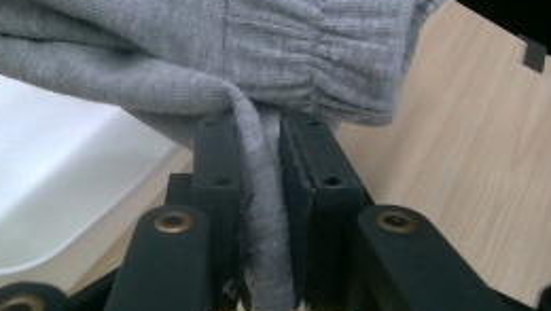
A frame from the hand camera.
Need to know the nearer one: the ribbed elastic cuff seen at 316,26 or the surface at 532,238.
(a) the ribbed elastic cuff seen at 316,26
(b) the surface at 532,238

a

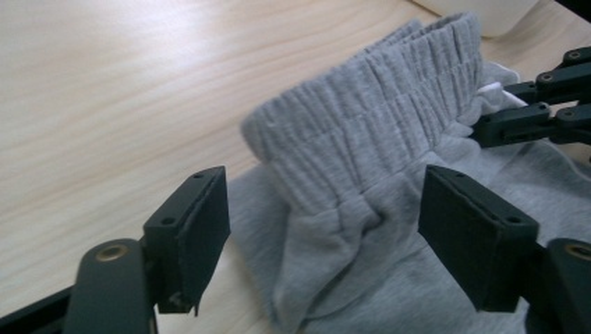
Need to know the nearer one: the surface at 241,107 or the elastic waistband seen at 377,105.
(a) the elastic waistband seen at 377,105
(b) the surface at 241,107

a

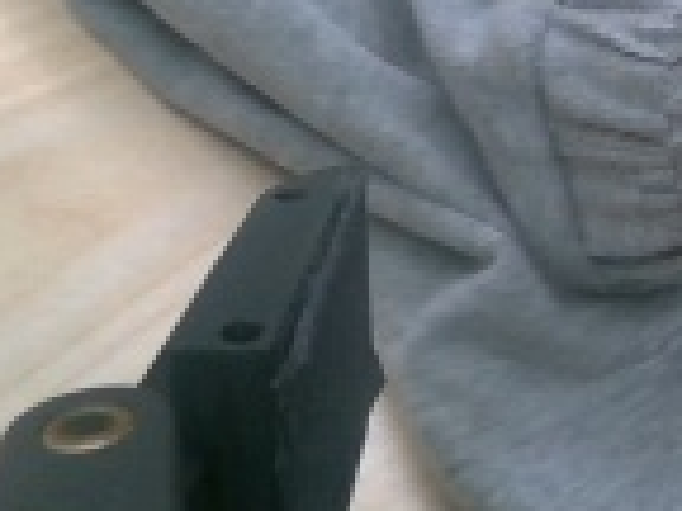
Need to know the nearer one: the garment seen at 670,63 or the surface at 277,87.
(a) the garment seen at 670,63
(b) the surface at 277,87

a

